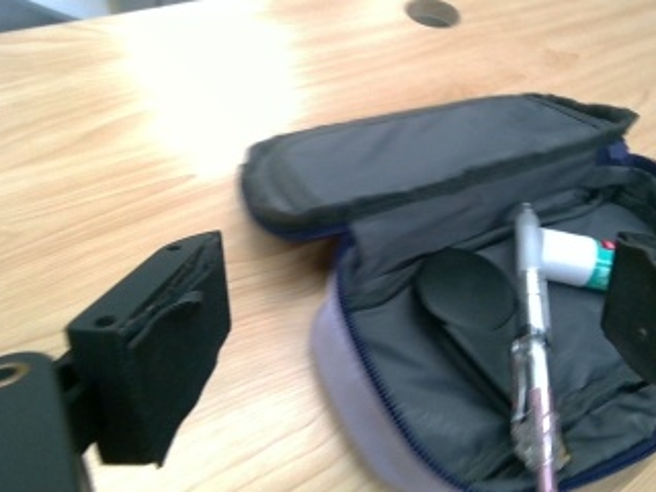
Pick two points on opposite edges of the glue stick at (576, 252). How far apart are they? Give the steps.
True span ~ 2.3 cm
Edge pixels: (571, 283), (580, 236)
Apparent span = sqrt((580 - 571)**2 + (283 - 236)**2) = 48 px
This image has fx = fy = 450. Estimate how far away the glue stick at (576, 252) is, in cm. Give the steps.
Distance from the camera = focal length * true span / apparent span = 450 * 2.3 / 48 = 21.6 cm
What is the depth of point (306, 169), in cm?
23.3
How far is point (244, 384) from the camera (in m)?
0.195
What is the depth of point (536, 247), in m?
0.218
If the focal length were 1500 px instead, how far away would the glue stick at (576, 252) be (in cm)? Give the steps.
Distance from the camera = focal length * true span / apparent span = 1500 * 2.3 / 48 = 71.9 cm
